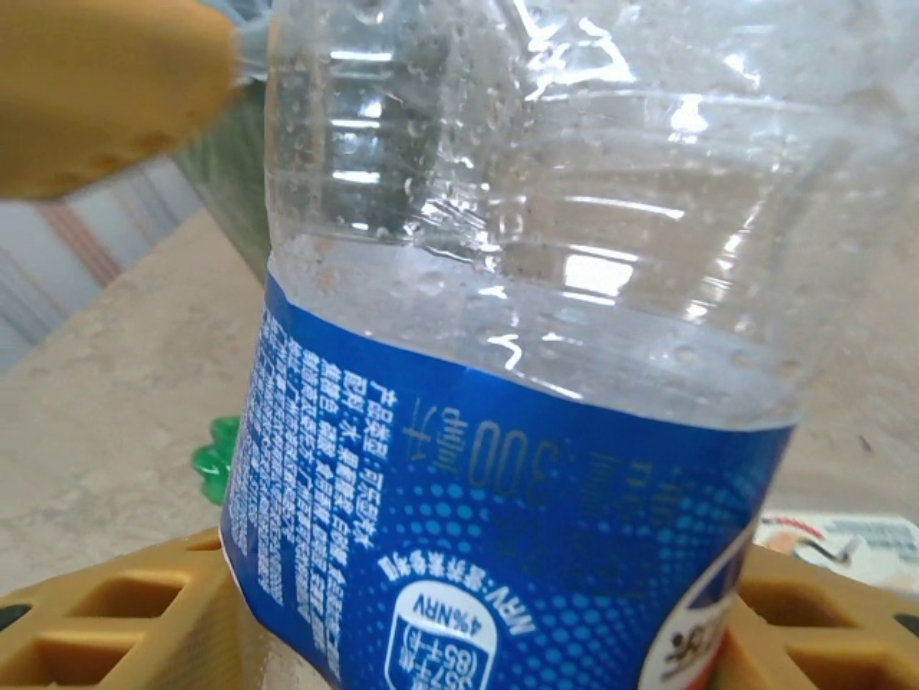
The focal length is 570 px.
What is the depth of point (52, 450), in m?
0.481
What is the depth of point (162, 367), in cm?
52.7
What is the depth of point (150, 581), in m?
0.070
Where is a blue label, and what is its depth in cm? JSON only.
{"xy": [441, 525], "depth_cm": 5.1}
